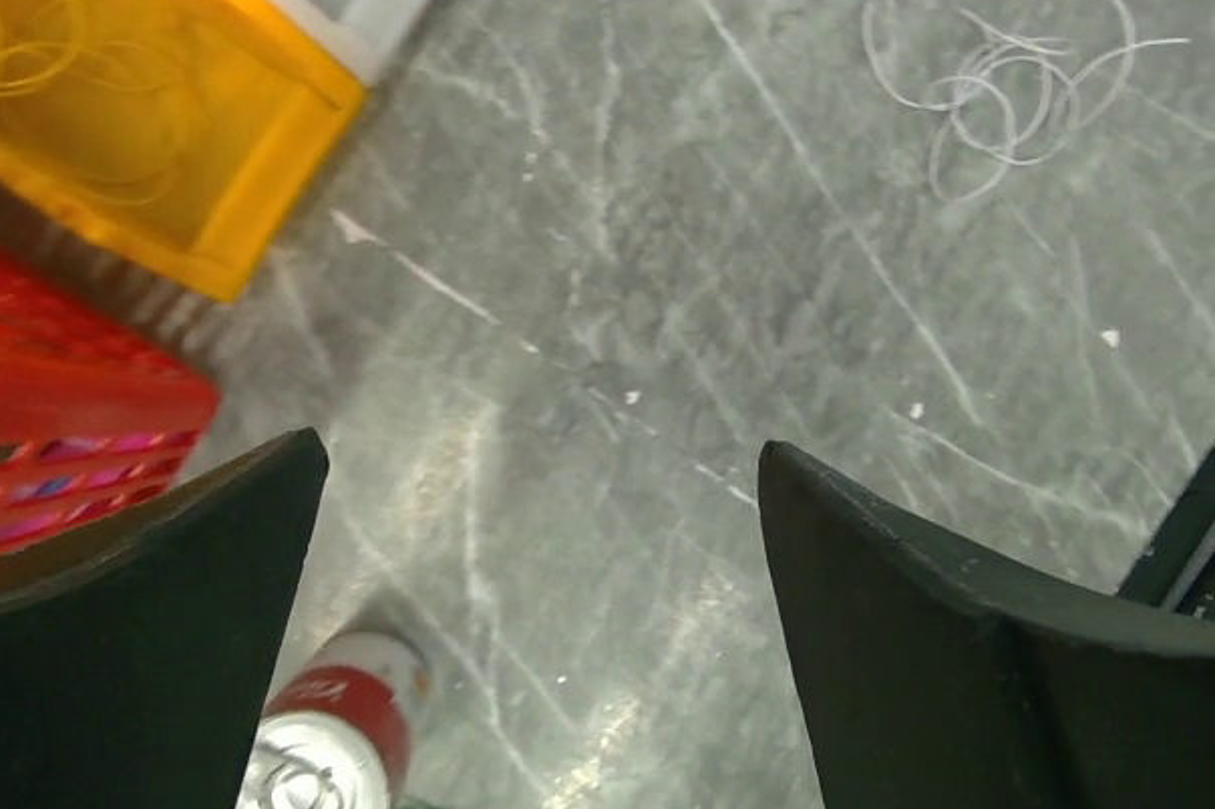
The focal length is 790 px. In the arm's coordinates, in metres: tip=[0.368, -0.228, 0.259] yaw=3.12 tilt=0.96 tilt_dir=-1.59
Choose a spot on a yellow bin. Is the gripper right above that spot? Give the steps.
Yellow bin: at (206, 91)
Spot straight below the gripper: (559, 440)
Gap right in the picture ≈ -0.180 m
Gap up in the picture ≈ 0.170 m
Picture right, in the arm's axes = (cos(yaw), sin(yaw)) = (cos(3.12), sin(3.12)) = (-1.000, 0.022)
Picture up, in the arm's axes = (-sin(yaw), cos(yaw)) = (-0.022, -1.000)
Move = gap right × picture right + gap up × picture up = -0.180 × (-1.000, 0.022) + 0.170 × (-0.022, -1.000) = (0.176, -0.174) m
New position = tip + move = (0.368, -0.228) + (0.176, -0.174) = (0.544, -0.402) m
Distance to move = √(0.176² + (-0.174)²) = 0.247 m
Lined up (within 0.02 m)? 0.247 ≥ 0.02, so no
